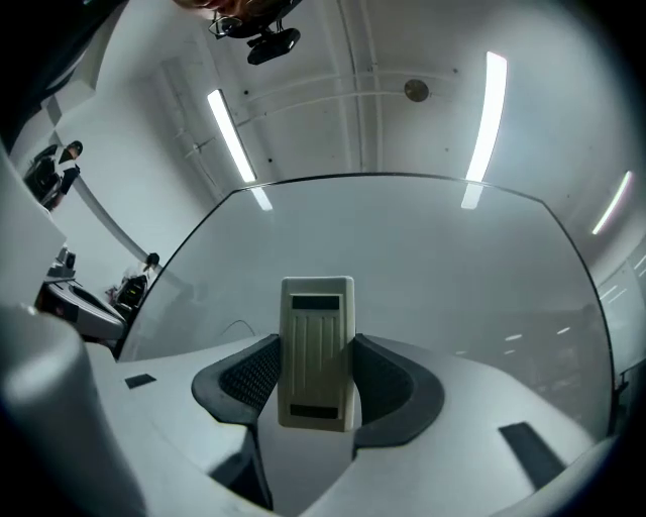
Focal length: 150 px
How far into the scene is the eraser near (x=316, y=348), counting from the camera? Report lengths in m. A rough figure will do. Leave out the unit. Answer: 0.09
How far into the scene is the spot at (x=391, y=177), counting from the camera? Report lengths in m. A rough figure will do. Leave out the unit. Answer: 0.38
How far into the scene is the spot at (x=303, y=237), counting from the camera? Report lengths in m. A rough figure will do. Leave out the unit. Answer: 0.29
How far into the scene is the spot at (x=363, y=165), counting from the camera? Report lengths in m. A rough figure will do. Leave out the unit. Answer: 1.94
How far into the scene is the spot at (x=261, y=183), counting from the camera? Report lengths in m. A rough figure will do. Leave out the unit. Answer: 2.57
